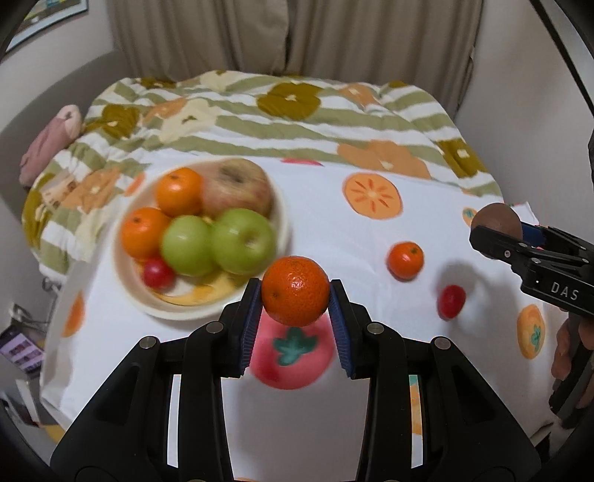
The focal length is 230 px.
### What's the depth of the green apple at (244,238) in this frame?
~16.3 centimeters

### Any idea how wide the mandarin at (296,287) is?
~3.3 centimeters

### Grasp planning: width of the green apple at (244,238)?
~5.0 centimeters

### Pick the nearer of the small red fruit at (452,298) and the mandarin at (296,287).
the mandarin

